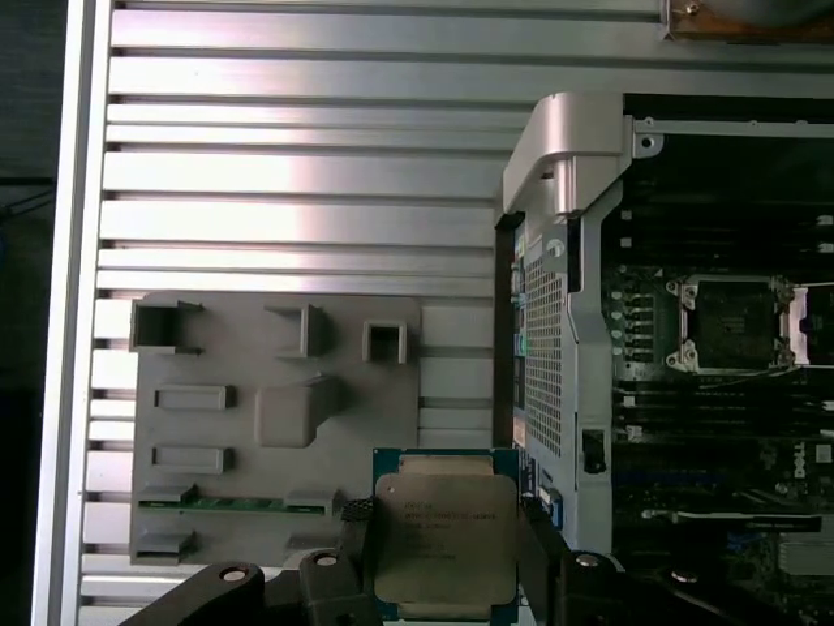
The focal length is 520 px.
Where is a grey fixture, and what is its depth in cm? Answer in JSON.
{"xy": [275, 417], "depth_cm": 25.9}
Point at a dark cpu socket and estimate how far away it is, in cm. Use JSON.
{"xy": [730, 325], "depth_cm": 38.4}
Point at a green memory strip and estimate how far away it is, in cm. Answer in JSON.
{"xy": [241, 501], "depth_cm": 38.5}
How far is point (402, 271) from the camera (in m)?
0.41
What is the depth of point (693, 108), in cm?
24.2
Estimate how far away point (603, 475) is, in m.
0.23
